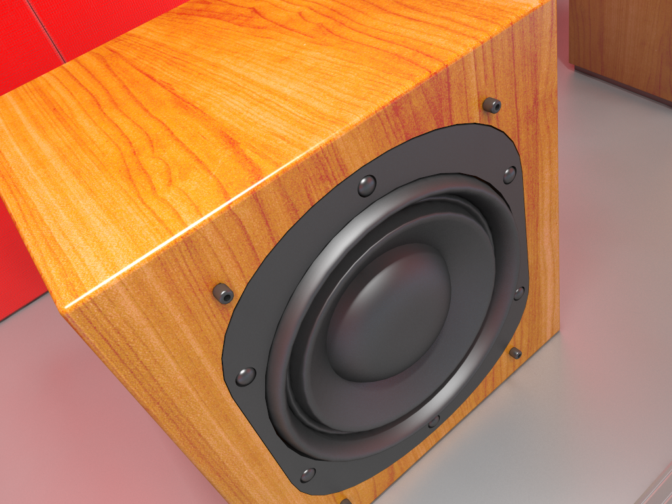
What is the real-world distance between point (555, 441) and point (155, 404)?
38 cm

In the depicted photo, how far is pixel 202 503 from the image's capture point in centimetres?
58

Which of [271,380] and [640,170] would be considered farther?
[640,170]

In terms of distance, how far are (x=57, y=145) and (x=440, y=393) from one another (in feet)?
1.22

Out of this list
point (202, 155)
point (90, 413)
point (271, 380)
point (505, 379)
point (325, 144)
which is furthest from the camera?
point (90, 413)

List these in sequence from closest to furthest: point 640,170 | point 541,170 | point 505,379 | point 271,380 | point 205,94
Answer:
point 271,380 < point 205,94 < point 541,170 < point 505,379 < point 640,170

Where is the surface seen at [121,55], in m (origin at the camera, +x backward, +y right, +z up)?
(-0.52, -0.19, 0.18)

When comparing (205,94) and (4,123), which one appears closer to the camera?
(205,94)

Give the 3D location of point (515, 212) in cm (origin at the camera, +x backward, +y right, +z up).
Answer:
(-47, 14, 3)

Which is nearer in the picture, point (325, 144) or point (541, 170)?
point (325, 144)

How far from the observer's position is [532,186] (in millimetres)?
465

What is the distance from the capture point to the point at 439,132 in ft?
1.23

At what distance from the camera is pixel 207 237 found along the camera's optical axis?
0.30 m

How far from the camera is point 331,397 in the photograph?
1.45 ft

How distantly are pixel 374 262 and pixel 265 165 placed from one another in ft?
0.43

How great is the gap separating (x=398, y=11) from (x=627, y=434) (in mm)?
414

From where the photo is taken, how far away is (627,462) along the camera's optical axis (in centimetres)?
51

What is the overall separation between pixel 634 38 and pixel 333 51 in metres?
0.63

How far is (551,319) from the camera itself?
23.3 inches

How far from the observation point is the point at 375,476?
0.52 m

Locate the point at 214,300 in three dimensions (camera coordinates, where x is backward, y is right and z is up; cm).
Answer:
(-32, -7, -3)

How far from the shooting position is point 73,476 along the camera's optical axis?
2.12ft

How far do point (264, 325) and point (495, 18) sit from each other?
24cm
